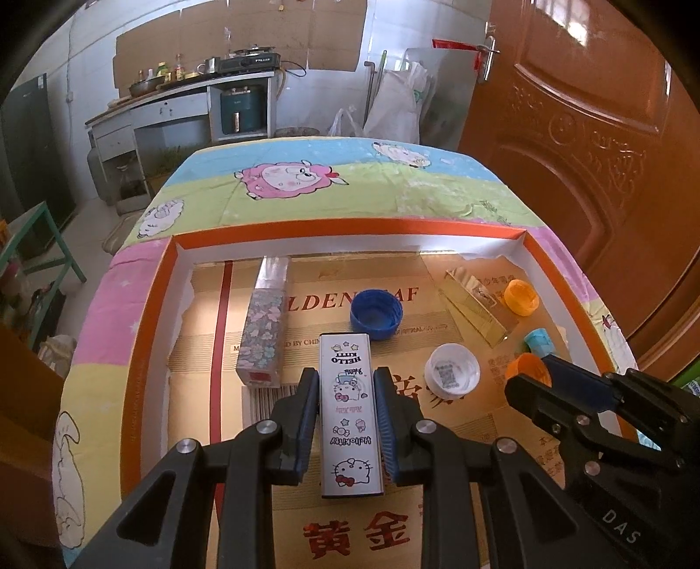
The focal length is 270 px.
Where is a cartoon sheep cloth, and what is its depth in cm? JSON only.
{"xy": [297, 180], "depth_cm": 28.0}
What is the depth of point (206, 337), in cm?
14.5
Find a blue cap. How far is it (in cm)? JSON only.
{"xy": [375, 314], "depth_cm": 16.0}
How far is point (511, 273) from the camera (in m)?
0.21
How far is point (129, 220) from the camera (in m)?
0.88
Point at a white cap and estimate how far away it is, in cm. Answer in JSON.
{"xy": [451, 371], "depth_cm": 13.5}
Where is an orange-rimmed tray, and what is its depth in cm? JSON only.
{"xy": [350, 227], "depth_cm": 18.2}
